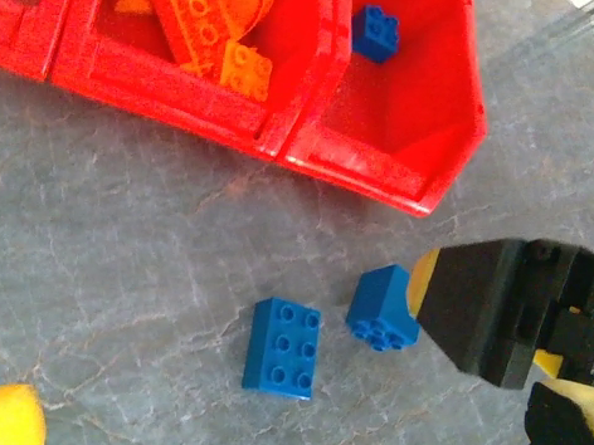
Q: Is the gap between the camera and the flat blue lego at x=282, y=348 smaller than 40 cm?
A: yes
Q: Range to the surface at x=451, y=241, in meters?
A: 0.392 m
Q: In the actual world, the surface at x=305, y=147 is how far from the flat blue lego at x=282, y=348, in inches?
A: 4.3 in
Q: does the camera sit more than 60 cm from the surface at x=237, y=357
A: no
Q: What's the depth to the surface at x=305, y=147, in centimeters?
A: 27.6 cm
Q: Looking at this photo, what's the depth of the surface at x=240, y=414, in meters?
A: 0.256 m
